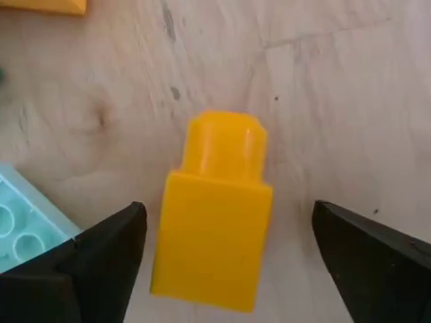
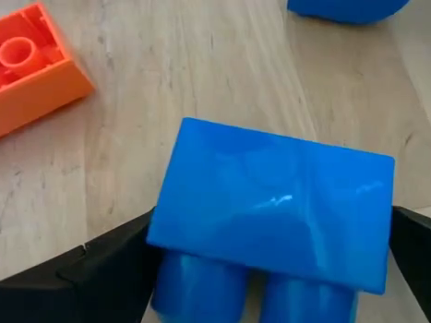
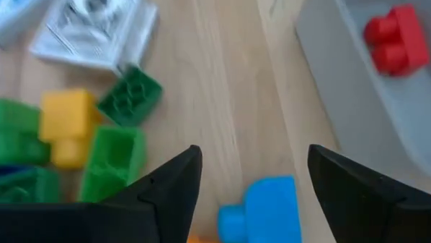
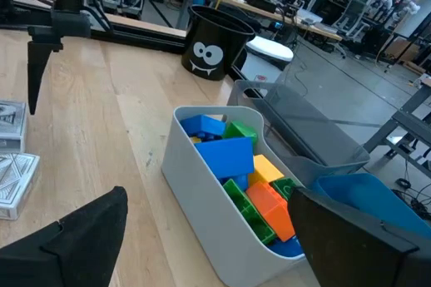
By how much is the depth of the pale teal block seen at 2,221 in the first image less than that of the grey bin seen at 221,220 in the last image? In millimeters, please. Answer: 123 mm
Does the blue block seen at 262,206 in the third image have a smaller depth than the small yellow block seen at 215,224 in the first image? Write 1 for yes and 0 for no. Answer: 0
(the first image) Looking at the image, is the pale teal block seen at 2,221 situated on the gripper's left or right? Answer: Left
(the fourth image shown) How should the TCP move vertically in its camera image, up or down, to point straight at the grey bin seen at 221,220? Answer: Down
